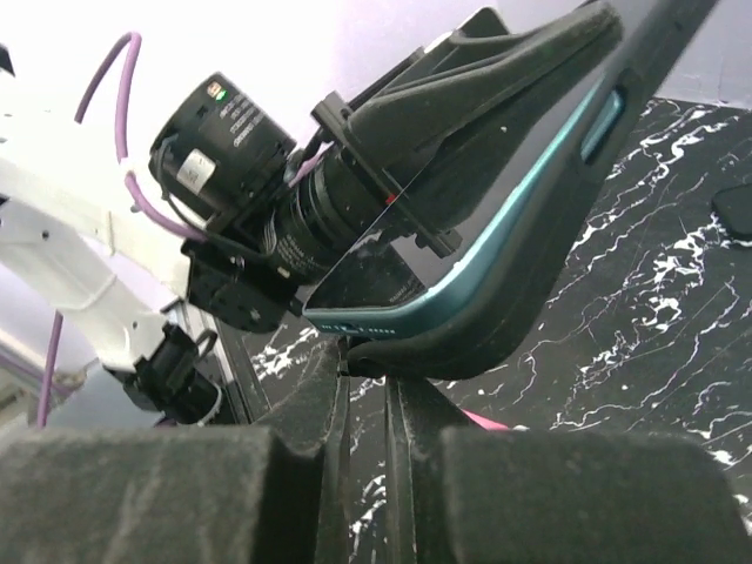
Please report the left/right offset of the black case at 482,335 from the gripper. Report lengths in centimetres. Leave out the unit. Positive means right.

1.8

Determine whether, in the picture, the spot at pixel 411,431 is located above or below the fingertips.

below

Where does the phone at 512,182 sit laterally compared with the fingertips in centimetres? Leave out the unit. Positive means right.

2.4

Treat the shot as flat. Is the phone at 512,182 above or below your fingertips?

above

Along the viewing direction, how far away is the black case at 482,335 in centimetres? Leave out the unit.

7.1

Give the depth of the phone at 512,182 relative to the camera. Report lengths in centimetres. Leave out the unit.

7.6

